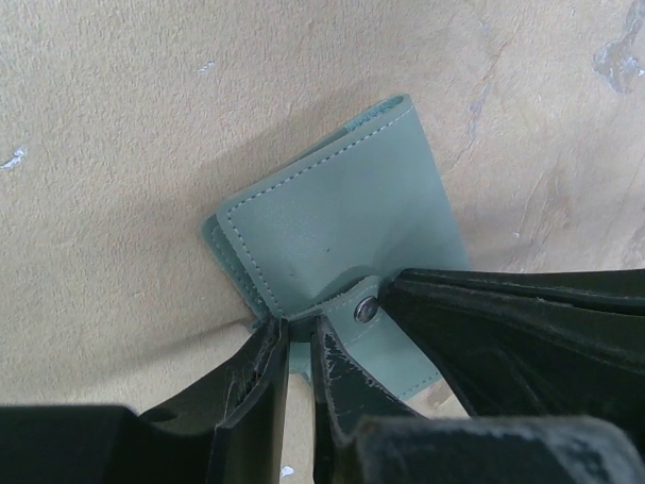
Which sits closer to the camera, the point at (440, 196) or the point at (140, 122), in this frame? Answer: point at (140, 122)
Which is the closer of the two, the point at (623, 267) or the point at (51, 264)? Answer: point at (51, 264)
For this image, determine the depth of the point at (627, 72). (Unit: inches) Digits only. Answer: 8.1
